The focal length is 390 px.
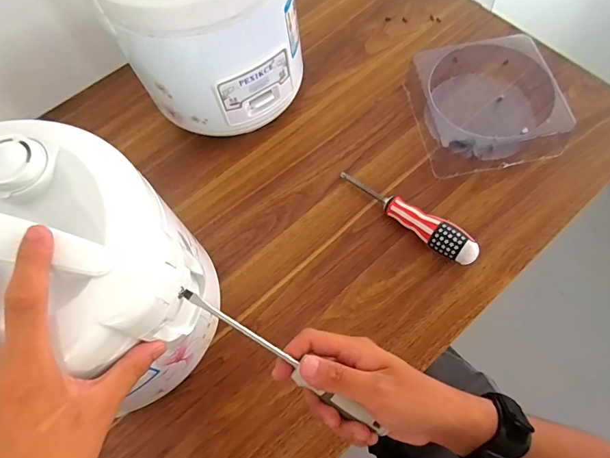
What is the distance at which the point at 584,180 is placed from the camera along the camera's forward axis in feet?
1.578

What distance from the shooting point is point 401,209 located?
1.479ft

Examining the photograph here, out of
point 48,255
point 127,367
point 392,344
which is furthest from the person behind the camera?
point 392,344

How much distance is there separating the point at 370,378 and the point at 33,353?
0.198 meters

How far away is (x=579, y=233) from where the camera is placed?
1231mm

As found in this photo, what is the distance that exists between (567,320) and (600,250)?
24.7cm

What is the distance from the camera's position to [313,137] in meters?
0.538

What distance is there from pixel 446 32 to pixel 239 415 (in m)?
0.608

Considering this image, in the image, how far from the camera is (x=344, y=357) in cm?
28.8

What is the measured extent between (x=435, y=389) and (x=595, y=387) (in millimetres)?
1347

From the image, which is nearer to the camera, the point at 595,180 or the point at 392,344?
the point at 392,344

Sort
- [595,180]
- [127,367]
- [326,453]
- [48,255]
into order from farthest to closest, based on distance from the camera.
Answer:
[595,180], [326,453], [127,367], [48,255]

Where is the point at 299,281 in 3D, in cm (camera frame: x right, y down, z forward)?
(-0.5, 6.0, 45.0)

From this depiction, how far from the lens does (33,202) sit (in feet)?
0.911

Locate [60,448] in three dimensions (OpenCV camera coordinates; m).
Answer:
(-0.129, 0.117, 0.210)

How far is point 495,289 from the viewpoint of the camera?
0.422 meters

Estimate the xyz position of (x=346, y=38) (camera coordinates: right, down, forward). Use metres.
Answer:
(0.065, -0.288, 0.619)

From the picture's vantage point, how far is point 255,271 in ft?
1.513

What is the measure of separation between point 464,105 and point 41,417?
0.553 m

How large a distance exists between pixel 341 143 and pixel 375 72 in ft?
0.452

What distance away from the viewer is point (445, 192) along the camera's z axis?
48.1 cm

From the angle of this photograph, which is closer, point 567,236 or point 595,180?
point 595,180

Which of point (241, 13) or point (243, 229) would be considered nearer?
point (241, 13)
